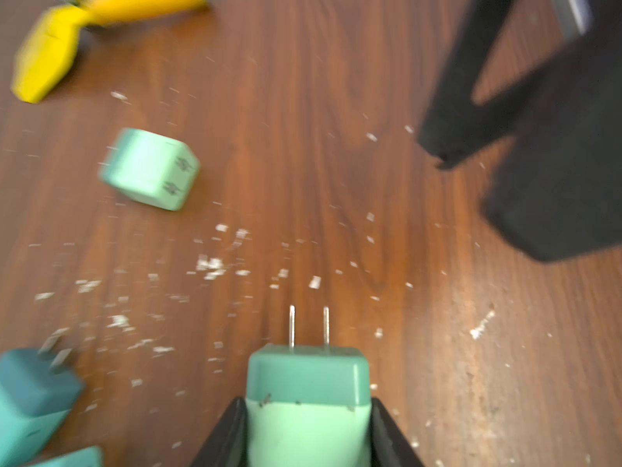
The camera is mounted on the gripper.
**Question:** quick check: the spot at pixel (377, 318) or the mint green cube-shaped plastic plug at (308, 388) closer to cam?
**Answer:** the mint green cube-shaped plastic plug at (308, 388)

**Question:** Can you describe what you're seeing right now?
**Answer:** I see a brown wood-grain surface scattered with pale crumbs, several green and teal plastic pieces, a yellow object at the top left, and dark blurry parts at the right.

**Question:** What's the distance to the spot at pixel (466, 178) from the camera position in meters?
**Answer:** 0.164 metres

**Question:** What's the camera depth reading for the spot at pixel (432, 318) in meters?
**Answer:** 0.139 metres

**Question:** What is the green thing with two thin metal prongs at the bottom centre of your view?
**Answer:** It looks like a small plastic plug.

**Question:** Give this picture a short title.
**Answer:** Green plastic pieces on a crumb-strewn wooden surface

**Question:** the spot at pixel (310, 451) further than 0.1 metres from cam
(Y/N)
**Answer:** N

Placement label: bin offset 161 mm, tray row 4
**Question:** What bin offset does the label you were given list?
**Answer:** 161 mm

